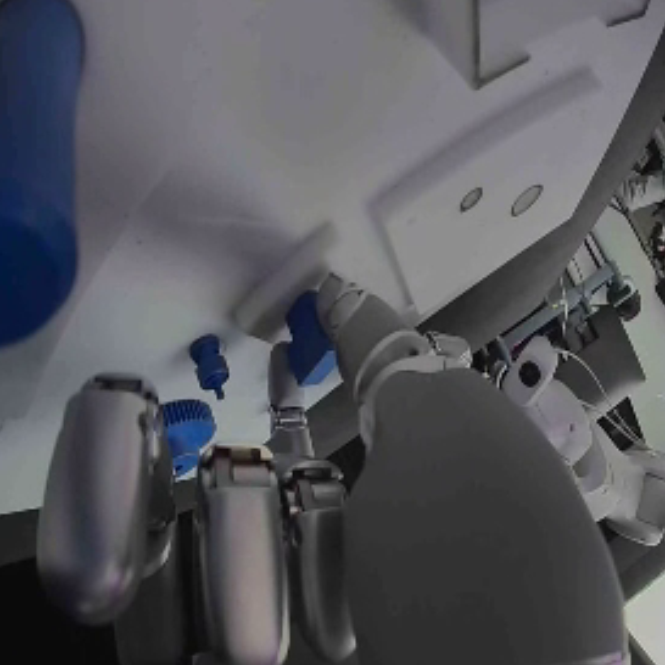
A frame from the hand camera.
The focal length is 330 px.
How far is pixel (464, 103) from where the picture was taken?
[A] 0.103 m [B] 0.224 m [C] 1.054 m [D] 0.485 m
A

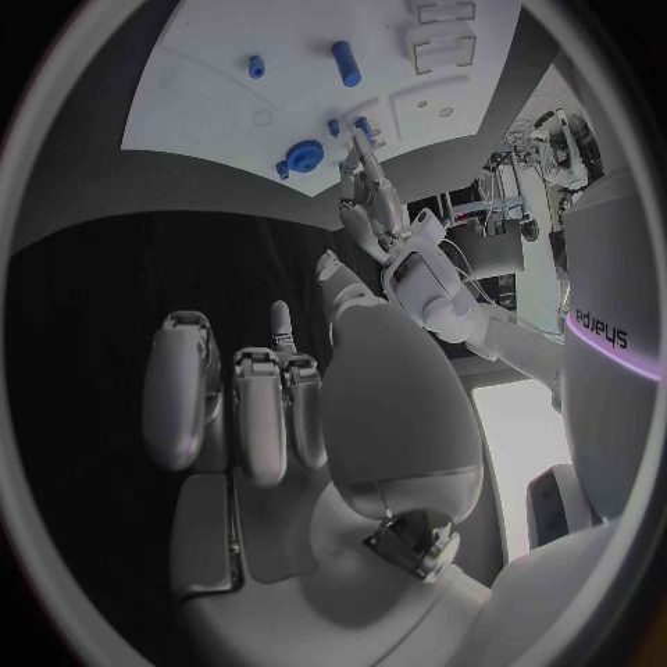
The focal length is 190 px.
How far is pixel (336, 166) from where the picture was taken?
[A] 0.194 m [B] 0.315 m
B

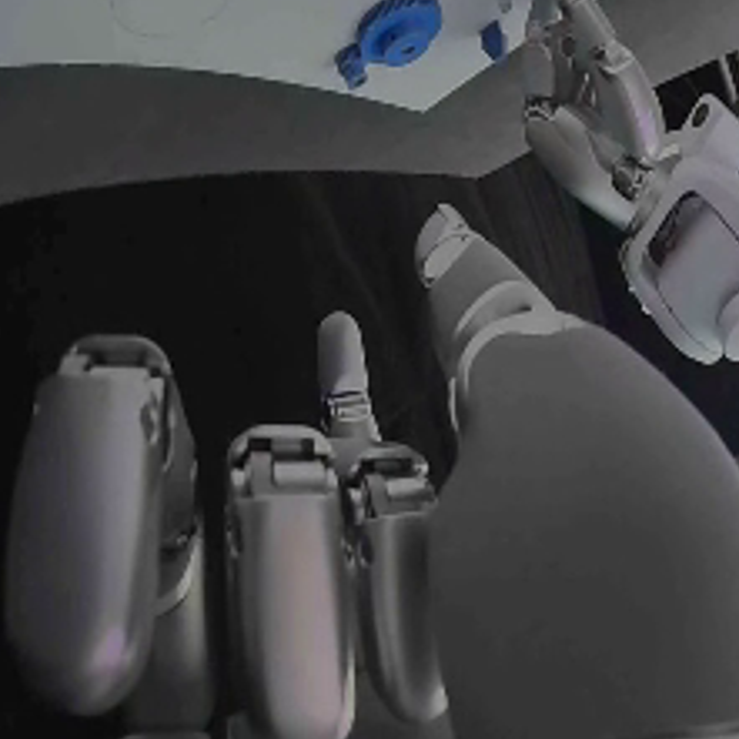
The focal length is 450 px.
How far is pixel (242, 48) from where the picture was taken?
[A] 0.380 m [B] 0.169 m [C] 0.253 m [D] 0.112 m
C

